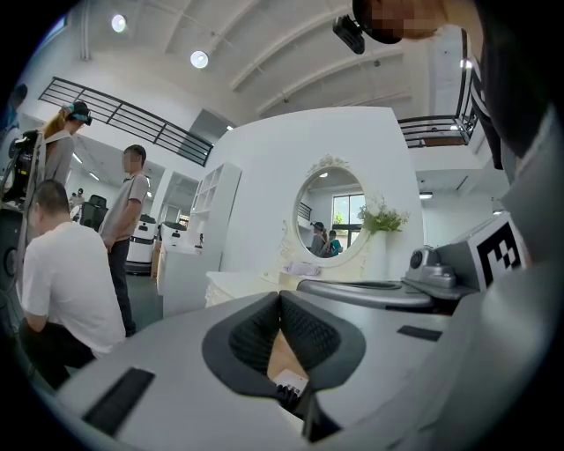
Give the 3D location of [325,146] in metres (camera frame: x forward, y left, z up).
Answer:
(0.911, -0.351, 0.585)

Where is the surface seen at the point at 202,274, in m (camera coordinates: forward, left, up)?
(1.254, 0.834, -0.558)

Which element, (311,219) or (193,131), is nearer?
(311,219)

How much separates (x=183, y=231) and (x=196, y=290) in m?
1.581

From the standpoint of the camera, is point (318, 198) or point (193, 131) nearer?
point (318, 198)

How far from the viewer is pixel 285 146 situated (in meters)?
1.214

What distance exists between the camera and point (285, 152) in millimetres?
1195

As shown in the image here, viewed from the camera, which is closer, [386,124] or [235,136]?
[386,124]

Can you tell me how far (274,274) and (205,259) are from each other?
3.139 feet

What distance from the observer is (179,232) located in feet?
7.385

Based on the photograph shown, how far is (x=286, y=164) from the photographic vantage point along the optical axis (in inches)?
44.69

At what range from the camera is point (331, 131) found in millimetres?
907

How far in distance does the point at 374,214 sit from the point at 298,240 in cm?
48.8

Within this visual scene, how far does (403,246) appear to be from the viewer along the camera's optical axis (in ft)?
1.614

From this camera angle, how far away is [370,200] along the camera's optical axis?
0.485 meters

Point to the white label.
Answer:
(290,382)

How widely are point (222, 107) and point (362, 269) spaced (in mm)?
5554

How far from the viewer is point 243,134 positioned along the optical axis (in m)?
2.093
